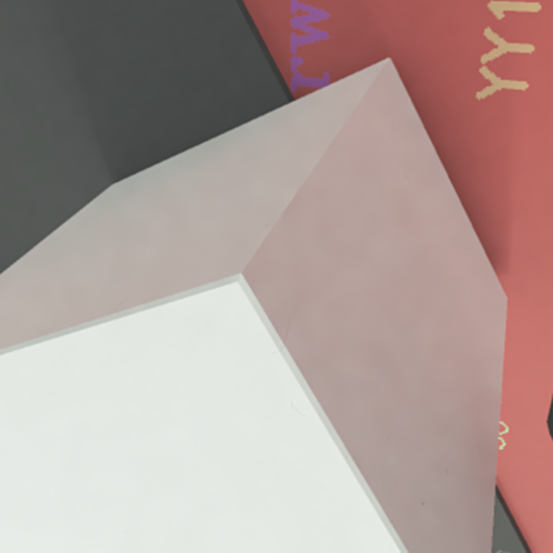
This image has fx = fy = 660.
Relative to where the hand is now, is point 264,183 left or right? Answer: Right.
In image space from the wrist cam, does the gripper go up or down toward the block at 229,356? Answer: Up.
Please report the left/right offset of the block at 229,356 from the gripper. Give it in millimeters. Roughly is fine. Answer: 6 mm to the right.
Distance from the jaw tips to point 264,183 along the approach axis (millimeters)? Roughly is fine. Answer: 6 mm.
